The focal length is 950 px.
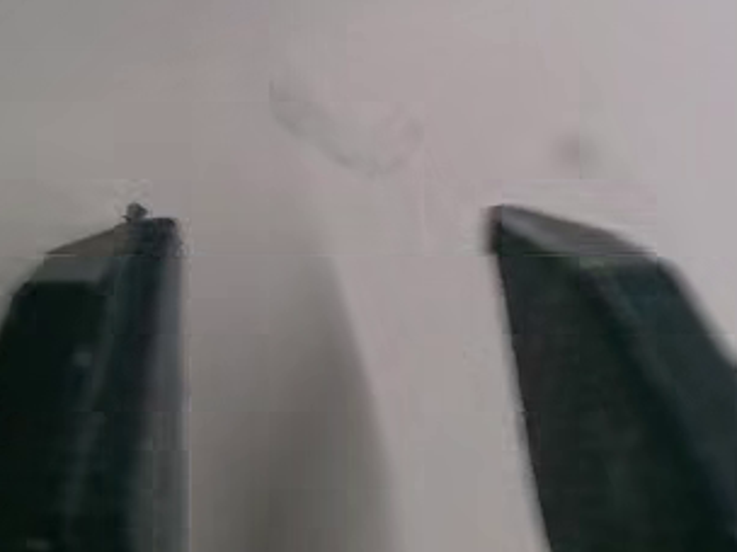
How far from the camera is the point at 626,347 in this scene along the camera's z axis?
70mm

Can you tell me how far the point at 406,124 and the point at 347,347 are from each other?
3.9 centimetres

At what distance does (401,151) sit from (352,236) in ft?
0.06

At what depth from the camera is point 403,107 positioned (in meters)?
0.13

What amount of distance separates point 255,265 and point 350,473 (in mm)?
25

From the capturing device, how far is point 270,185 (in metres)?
0.11

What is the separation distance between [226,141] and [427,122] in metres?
0.03

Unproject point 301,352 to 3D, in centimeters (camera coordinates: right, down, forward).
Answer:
(-0.7, 0.8, 10.3)

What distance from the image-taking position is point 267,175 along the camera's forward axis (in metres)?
0.12

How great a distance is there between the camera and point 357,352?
0.350 ft

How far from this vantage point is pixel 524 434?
10.3 cm

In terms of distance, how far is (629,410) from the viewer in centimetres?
7.2

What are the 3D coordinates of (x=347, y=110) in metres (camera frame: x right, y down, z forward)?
(-0.003, -0.022, 0.128)

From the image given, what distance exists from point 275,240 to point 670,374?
2.11 inches

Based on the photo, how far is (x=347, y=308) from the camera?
10.9 centimetres

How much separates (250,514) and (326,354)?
20 mm

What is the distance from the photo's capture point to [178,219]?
10.1 cm

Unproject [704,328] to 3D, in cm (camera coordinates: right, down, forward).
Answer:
(2.4, 0.4, 7.1)
